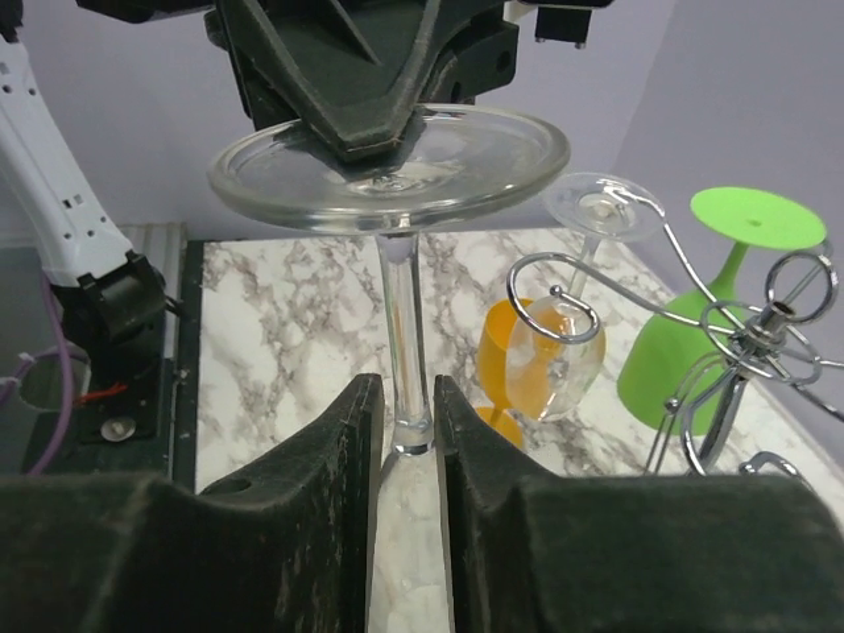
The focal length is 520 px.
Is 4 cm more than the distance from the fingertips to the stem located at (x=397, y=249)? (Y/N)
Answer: N.
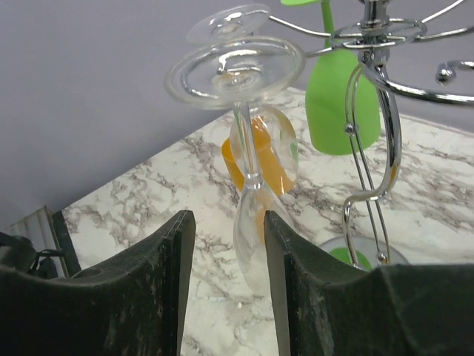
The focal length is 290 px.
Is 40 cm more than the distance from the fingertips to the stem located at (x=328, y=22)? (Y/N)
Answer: Y.
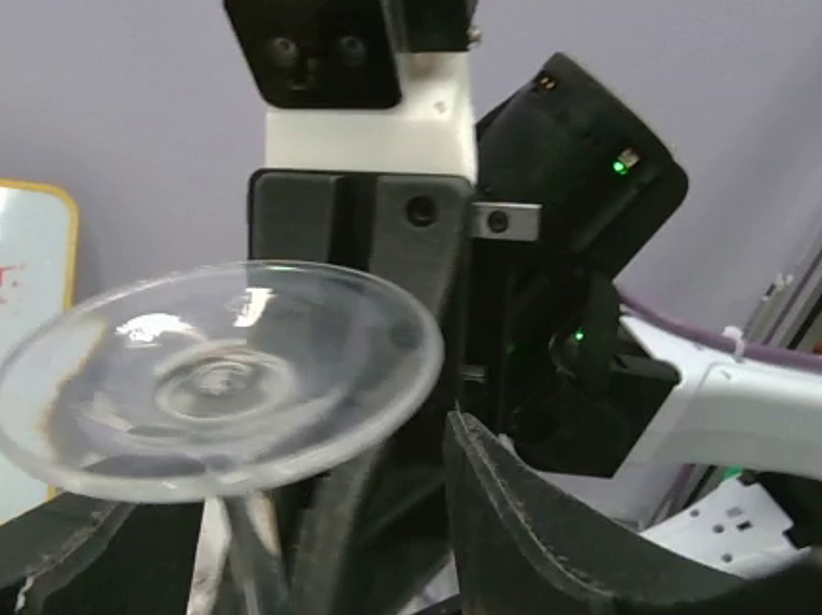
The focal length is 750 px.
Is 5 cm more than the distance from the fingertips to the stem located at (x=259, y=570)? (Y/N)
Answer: Y.
